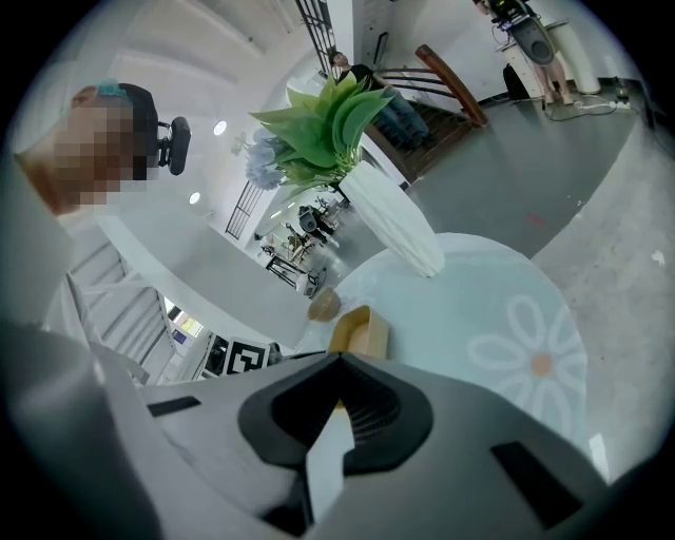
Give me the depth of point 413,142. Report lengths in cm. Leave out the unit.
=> 183.4
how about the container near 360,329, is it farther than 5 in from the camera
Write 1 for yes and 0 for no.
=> 1
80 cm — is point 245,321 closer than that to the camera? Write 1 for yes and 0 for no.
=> 1
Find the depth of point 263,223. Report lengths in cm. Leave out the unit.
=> 515.8
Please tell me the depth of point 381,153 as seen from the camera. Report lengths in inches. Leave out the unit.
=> 65.1
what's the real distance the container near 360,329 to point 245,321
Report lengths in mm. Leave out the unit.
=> 350
